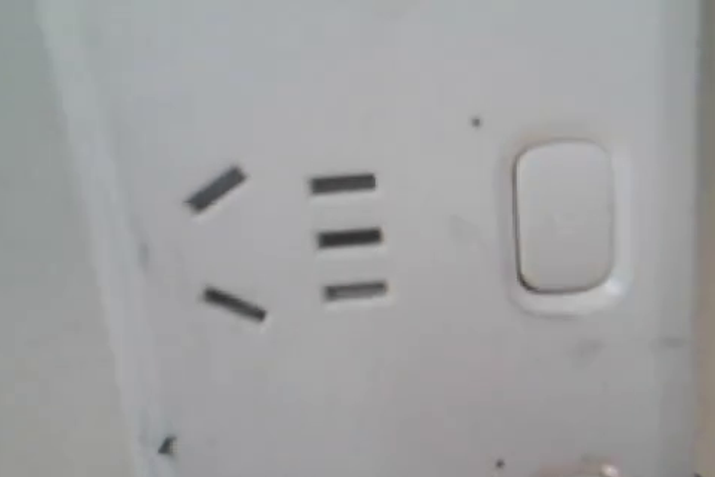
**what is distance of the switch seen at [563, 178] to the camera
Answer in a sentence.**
The switch seen at [563, 178] sits 7.5 centimetres from the camera.

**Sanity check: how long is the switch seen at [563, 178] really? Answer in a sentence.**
The span of the switch seen at [563, 178] along its longest direction is 1.5 centimetres.

